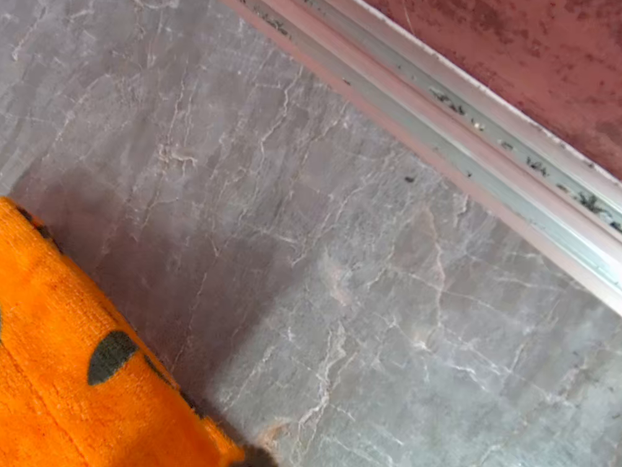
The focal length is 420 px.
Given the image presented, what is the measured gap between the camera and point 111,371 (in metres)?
0.165

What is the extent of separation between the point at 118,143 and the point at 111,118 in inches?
0.60

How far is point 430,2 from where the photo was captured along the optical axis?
0.252 m

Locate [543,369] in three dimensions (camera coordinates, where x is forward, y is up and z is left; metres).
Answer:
(0.194, -0.056, -0.098)

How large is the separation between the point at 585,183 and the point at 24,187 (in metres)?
0.311

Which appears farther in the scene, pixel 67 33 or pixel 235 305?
pixel 67 33

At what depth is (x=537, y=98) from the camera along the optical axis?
0.826 ft

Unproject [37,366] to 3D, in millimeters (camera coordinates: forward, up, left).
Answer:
(164, -55, 122)

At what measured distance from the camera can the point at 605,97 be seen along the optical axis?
225mm

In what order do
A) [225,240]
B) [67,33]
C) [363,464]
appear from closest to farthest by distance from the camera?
[363,464] → [225,240] → [67,33]

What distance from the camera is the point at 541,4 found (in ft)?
0.691

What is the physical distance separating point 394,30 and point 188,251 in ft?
0.579

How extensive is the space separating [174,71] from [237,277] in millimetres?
114

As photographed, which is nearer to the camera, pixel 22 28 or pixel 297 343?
pixel 297 343

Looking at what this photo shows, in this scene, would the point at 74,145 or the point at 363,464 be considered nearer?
the point at 363,464

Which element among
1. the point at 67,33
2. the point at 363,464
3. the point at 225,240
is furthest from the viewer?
the point at 67,33

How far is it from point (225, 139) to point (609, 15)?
6.57 inches

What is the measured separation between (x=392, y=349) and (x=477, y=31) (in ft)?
0.529

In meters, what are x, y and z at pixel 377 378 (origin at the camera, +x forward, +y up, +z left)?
(0.194, -0.063, -0.029)

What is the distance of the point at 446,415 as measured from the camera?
19.0 cm

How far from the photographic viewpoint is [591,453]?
0.186m

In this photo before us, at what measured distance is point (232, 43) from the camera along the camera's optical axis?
23.4 centimetres

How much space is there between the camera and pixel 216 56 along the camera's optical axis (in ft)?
0.764
